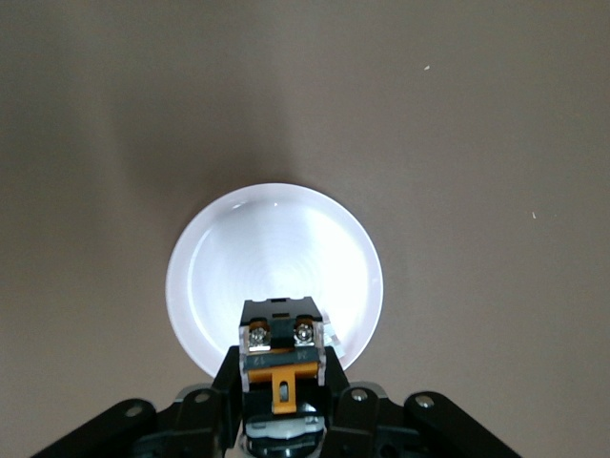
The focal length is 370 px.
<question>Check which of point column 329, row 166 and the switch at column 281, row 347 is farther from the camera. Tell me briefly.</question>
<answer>Farther: point column 329, row 166</answer>
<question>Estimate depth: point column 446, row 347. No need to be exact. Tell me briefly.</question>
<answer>Roughly 35cm from the viewpoint.</answer>
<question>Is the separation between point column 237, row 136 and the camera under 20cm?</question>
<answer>No.</answer>
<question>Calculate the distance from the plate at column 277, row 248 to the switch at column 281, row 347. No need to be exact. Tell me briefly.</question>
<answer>Roughly 19cm.</answer>
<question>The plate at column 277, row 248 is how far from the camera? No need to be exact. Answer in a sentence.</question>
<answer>The depth is 32cm.</answer>
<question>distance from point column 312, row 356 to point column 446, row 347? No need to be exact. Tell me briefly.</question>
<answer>approx 26cm</answer>
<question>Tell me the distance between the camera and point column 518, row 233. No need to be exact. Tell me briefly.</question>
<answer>About 34cm from the camera.</answer>
